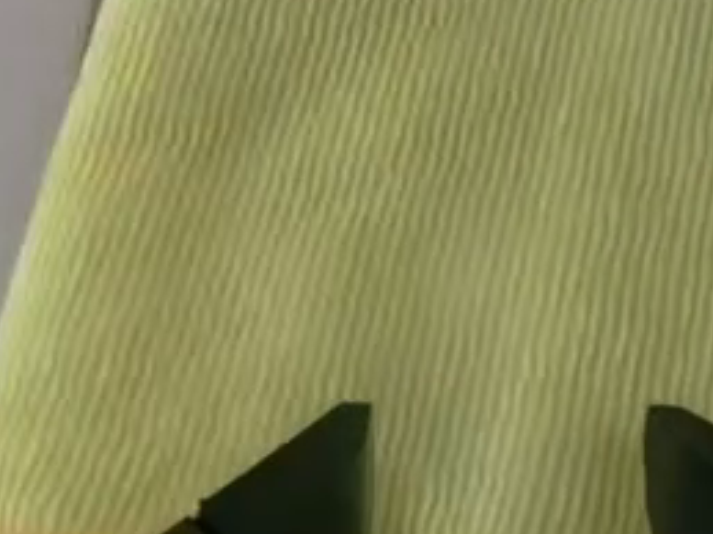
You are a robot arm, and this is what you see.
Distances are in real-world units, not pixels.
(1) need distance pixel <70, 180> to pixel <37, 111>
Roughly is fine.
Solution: 0.04 meters
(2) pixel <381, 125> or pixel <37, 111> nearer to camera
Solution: pixel <381, 125>
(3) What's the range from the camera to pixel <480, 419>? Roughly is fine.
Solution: 0.12 meters
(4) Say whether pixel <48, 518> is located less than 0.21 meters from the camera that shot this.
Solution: yep
